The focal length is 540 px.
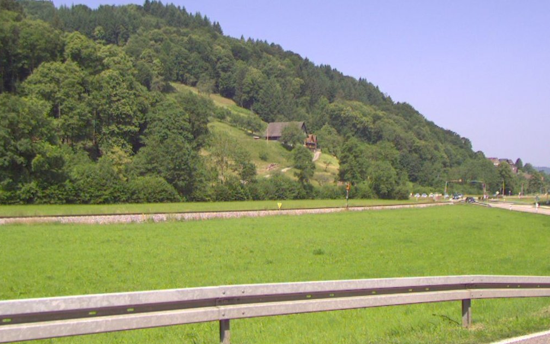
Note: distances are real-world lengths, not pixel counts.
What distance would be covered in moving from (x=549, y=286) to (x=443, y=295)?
10.3 feet

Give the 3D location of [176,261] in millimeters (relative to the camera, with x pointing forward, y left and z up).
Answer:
(26509, 4951, -4355)

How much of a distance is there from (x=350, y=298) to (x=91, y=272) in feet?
63.6

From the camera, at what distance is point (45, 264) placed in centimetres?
2466

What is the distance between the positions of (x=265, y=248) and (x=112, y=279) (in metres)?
12.5

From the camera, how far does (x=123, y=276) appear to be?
22197 millimetres

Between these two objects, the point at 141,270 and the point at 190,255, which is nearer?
the point at 141,270

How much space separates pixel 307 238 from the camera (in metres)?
39.5

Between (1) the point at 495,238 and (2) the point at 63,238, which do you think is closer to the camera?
(2) the point at 63,238

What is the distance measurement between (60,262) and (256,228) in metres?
23.3

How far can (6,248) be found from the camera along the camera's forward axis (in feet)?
94.8

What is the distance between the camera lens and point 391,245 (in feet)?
121

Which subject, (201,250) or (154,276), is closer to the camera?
(154,276)

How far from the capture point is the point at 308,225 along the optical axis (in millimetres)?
50572

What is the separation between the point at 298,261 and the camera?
92.0 ft

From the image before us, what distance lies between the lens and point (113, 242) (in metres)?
33.6

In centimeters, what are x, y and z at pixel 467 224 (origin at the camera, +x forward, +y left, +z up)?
(5562, -1931, -521)

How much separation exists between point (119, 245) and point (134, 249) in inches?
62.2

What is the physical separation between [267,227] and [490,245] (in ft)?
59.1

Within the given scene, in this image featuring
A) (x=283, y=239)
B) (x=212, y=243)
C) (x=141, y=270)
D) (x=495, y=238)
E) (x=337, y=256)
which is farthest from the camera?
(x=495, y=238)

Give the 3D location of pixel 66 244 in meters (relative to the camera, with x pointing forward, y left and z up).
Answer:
(31.53, 12.64, -4.25)

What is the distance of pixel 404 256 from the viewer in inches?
1234

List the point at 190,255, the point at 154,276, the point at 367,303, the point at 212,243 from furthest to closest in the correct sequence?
1. the point at 212,243
2. the point at 190,255
3. the point at 154,276
4. the point at 367,303
